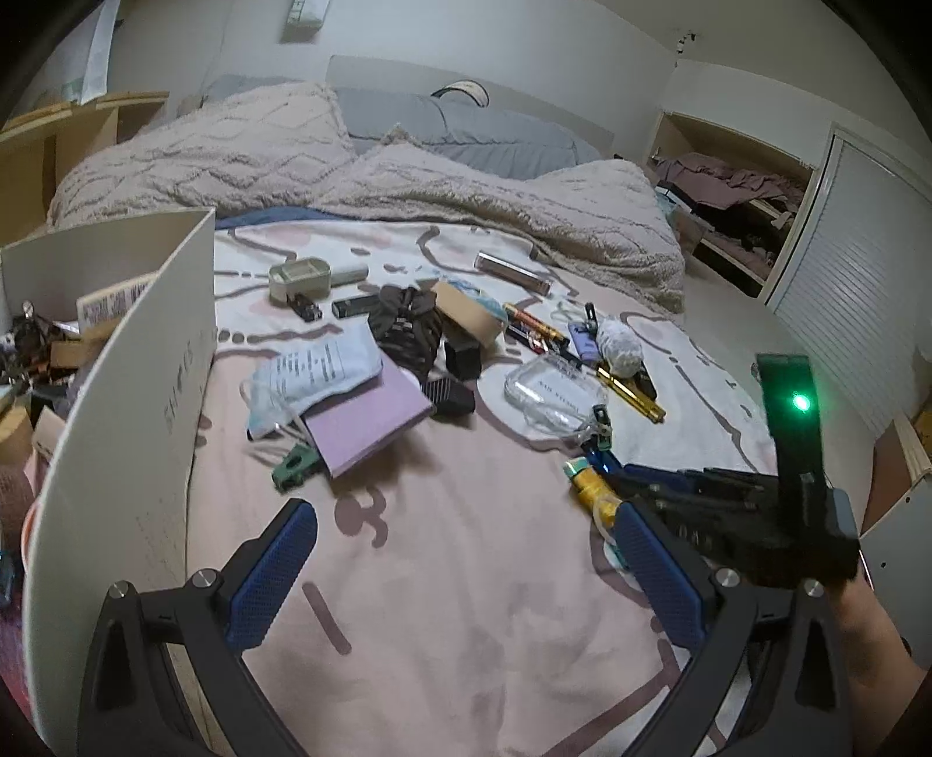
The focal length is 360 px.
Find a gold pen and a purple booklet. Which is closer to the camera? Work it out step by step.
Gold pen: pixel (642, 403), depth ≈ 29.9 cm
Purple booklet: pixel (354, 424), depth ≈ 18.5 cm
Comparison: 18.5 < 29.9
Closer: purple booklet
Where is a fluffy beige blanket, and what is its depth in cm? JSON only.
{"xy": [267, 145], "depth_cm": 45.3}
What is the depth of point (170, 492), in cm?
12.0
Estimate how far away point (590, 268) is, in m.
0.516
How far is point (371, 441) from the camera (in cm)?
17.6
